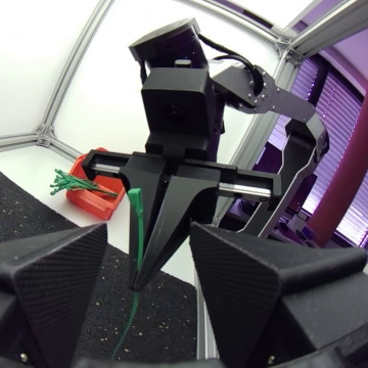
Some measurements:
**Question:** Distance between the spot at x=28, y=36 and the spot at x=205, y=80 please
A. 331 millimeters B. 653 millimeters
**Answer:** B

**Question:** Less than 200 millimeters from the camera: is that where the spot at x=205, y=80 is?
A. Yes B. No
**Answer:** A

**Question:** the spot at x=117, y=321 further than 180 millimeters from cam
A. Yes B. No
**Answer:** A

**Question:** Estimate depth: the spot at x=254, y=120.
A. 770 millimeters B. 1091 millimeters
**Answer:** A

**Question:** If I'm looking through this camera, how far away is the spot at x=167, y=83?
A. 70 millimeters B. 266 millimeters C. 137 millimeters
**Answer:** C

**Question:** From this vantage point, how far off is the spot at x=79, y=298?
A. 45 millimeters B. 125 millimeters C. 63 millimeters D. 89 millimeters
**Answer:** C

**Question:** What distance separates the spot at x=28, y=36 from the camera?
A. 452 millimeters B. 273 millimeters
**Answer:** A

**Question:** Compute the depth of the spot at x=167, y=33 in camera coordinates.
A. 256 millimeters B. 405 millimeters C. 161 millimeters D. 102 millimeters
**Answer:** C

